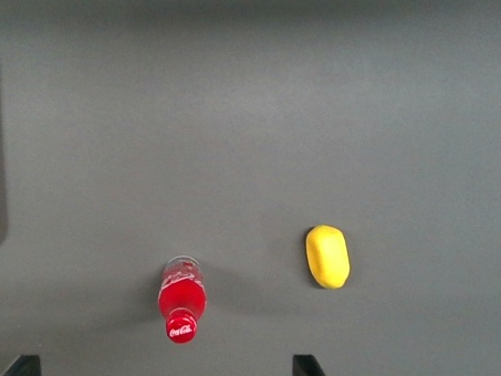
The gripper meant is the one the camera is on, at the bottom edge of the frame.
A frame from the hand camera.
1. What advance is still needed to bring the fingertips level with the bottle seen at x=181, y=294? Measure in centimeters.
27.9
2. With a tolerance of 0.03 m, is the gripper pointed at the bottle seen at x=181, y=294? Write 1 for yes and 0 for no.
0
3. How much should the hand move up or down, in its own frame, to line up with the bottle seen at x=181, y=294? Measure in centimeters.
6.2 down
